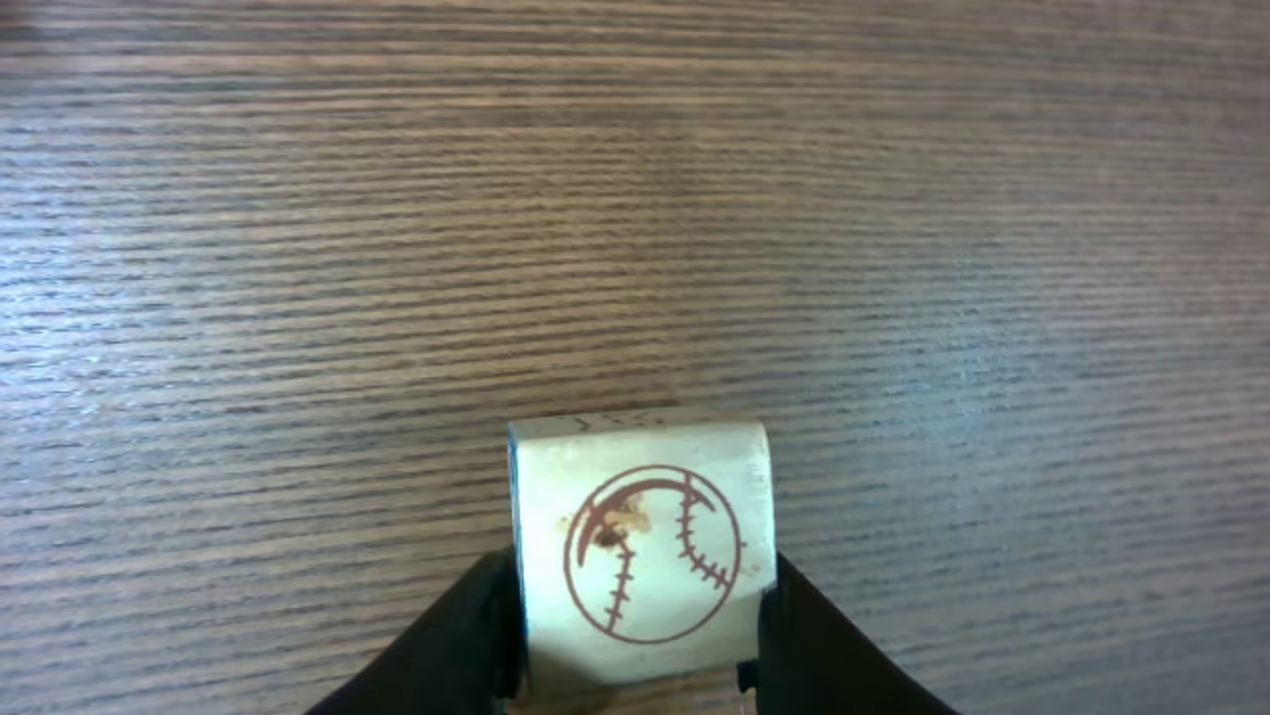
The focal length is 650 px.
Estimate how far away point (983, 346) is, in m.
0.12
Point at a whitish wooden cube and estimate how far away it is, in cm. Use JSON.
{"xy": [641, 485], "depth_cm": 7.7}
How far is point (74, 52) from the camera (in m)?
0.09
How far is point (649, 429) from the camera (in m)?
0.08
